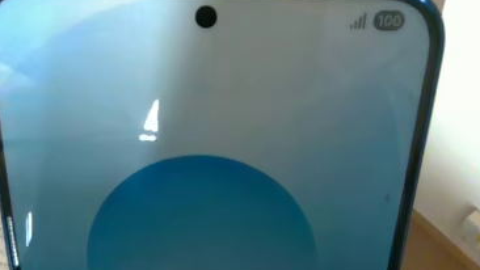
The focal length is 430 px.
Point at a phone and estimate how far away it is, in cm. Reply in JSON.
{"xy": [210, 105], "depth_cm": 7.3}
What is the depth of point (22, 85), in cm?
7.2
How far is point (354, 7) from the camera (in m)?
0.068
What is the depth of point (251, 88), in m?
0.072
